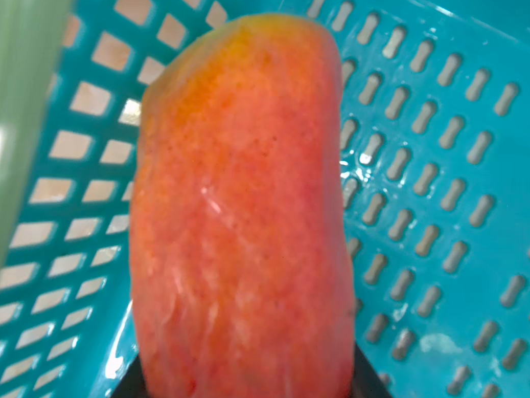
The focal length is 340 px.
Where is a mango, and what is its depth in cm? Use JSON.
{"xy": [240, 264], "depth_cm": 6.9}
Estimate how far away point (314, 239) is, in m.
0.07
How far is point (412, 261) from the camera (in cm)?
12.3
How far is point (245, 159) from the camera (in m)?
0.07
